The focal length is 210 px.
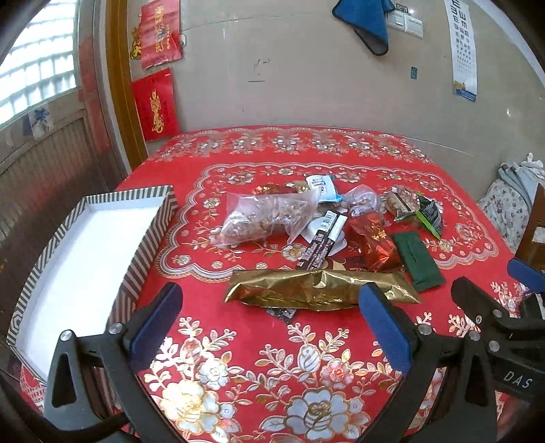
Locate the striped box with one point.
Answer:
[150, 235]

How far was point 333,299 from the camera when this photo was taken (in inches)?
6.15

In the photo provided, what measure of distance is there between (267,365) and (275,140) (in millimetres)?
509

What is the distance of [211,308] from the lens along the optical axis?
186mm

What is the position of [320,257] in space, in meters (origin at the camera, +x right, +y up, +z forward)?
(0.051, -0.033, 0.207)

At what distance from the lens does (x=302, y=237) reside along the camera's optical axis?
0.26m

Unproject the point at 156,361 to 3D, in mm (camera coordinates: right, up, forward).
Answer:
(-104, -124, 140)

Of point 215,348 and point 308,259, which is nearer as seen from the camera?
point 215,348

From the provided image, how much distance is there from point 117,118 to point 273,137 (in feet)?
1.80

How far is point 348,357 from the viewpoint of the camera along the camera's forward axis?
0.14m

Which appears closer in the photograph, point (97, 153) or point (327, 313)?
point (327, 313)

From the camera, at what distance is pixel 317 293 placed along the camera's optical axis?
158 mm

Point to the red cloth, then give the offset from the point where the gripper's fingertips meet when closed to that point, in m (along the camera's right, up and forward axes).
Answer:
(259, 368), offset (-0.009, -0.084, 0.013)

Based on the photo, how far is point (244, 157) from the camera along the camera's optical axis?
1.450 feet

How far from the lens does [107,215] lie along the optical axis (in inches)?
11.63

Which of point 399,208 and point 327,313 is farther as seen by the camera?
point 399,208

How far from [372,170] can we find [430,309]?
0.31m

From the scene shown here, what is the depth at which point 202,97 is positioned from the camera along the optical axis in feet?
1.90

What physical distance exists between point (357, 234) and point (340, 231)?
2.1cm
